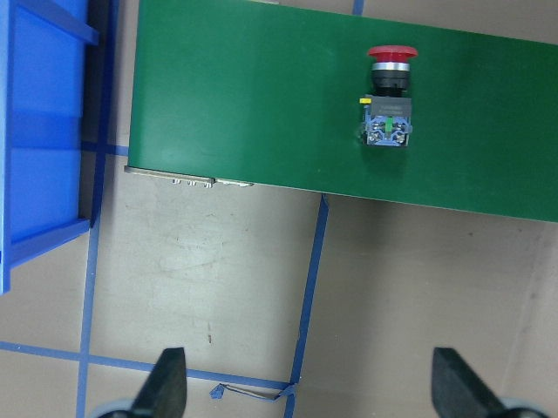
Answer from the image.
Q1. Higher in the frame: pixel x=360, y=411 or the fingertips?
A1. the fingertips

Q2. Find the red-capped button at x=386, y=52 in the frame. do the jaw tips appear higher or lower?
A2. lower

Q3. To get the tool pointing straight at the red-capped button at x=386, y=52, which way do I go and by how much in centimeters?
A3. right by 7, up by 16

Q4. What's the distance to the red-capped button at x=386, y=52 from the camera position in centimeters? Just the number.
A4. 32

